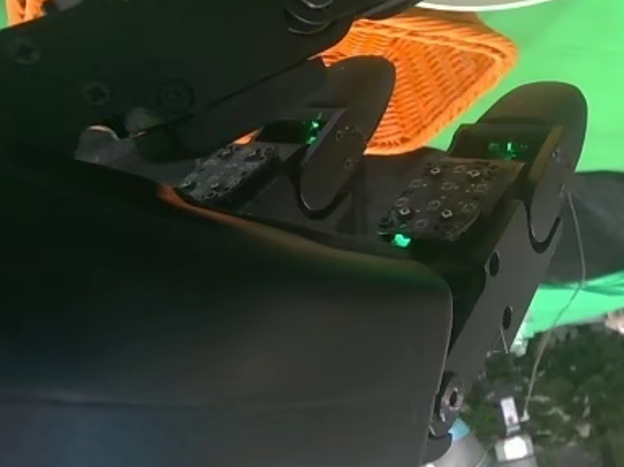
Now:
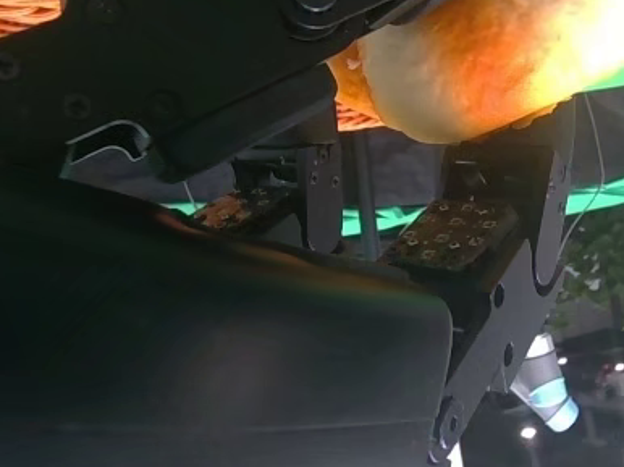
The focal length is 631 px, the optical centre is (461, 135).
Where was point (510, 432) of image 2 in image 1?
out of view
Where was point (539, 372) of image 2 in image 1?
out of view
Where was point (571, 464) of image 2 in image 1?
out of view
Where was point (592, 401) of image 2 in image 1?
out of view
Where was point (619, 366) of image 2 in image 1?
out of view
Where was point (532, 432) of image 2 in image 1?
out of view
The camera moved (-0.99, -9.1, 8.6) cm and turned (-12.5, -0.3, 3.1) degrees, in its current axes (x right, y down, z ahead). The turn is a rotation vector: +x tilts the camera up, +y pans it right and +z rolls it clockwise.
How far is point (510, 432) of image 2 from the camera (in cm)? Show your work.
Match in image 1: out of view, so can't triangulate
Depth by eye: about 627.6 cm
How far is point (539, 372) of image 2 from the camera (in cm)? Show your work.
Match in image 1: out of view, so can't triangulate
Depth by eye: about 123.3 cm
